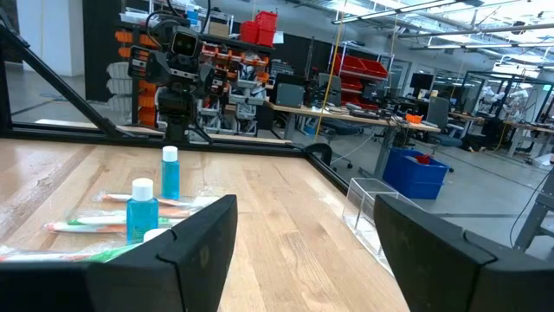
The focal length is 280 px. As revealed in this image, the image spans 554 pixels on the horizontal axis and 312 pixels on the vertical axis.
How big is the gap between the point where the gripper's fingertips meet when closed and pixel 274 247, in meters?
0.31

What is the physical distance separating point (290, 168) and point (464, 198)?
3311mm

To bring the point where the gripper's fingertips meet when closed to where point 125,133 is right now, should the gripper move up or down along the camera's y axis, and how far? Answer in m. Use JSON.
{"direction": "up", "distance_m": 0.077}

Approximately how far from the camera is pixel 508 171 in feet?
15.60

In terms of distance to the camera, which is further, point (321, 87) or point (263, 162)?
point (321, 87)

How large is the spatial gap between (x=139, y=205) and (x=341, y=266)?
0.893 ft

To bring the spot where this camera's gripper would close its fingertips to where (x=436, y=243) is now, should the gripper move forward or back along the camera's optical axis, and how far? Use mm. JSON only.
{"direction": "back", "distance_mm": 39}

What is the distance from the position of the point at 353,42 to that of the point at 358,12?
1.677 feet

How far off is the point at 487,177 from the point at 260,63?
3982 mm

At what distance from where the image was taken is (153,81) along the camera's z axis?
506 mm

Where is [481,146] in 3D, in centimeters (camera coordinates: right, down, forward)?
(402.0, -21.6, 546.8)

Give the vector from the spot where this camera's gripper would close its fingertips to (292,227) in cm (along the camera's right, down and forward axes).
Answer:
(1.2, 9.6, 35.0)

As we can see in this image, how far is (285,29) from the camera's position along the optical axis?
5043mm

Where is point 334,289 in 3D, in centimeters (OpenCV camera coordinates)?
(6.9, 16.0, 33.9)

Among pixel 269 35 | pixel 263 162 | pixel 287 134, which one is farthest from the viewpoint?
pixel 287 134

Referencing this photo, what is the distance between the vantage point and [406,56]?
5328mm

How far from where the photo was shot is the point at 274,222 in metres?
0.47

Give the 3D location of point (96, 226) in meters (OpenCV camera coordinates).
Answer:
(-0.237, 0.089, 0.360)

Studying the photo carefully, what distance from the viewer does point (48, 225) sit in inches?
14.05

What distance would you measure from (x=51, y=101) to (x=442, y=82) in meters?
6.50

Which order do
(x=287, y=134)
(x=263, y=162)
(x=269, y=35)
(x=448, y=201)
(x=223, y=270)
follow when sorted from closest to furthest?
(x=223, y=270)
(x=263, y=162)
(x=269, y=35)
(x=287, y=134)
(x=448, y=201)

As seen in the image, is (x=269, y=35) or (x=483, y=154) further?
(x=483, y=154)

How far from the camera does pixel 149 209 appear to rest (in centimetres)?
33.1

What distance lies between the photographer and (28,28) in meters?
4.15

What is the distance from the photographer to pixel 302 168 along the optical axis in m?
0.75

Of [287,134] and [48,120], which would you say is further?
[287,134]

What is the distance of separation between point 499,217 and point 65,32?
6226 millimetres
